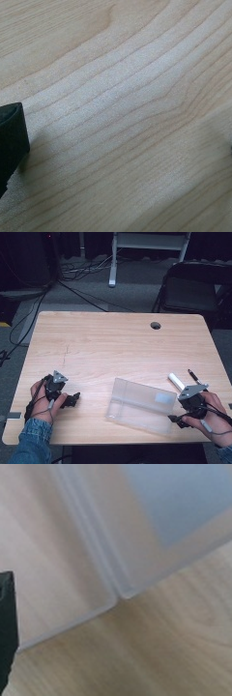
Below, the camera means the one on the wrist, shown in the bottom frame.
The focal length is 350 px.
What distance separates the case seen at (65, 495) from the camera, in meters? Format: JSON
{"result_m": 0.154}

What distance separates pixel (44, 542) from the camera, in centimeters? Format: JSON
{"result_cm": 14.9}

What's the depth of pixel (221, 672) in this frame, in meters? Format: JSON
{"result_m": 0.146}

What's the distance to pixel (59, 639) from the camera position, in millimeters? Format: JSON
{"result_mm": 143}

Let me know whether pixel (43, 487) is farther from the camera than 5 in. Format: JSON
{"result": true}

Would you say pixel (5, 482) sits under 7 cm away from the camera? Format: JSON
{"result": false}

